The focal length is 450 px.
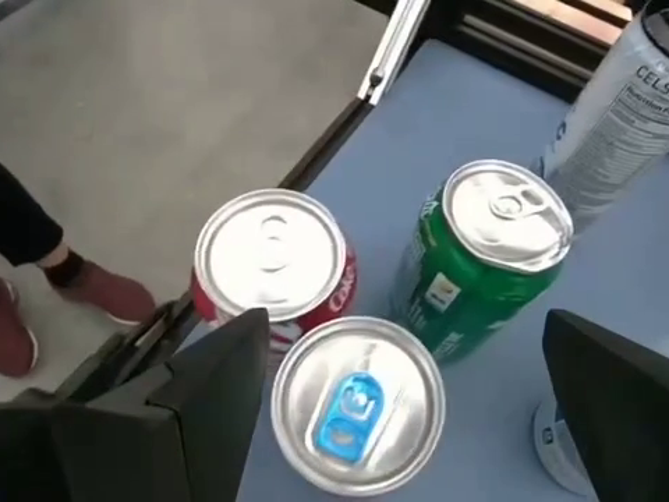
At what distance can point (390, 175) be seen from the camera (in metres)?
0.34

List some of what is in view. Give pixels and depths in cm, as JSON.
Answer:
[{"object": "blue-tabbed can", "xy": [357, 406], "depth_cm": 13.2}, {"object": "green can", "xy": [492, 248], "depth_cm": 17.2}, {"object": "red can", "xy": [269, 258], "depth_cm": 16.1}]

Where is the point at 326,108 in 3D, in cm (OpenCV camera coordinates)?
(-2.2, -46.8, 148.9)

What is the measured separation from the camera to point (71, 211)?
49.42 inches

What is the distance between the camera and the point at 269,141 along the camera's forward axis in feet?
4.62

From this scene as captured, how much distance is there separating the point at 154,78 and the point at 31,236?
792mm

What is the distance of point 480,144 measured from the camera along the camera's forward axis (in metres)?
0.36

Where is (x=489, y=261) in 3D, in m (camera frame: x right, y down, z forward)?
(0.060, 0.004, 0.170)

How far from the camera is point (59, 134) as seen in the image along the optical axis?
4.521 ft

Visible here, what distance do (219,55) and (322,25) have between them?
1.326 ft

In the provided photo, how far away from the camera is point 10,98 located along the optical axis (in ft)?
4.71

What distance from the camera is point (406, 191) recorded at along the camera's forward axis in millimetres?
330

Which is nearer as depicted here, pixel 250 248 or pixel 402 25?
pixel 250 248

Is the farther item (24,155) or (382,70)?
(24,155)

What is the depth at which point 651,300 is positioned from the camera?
299 mm

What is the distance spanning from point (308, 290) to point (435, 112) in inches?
10.56

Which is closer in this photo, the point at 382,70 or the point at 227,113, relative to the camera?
the point at 382,70

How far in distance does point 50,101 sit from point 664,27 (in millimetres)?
1645
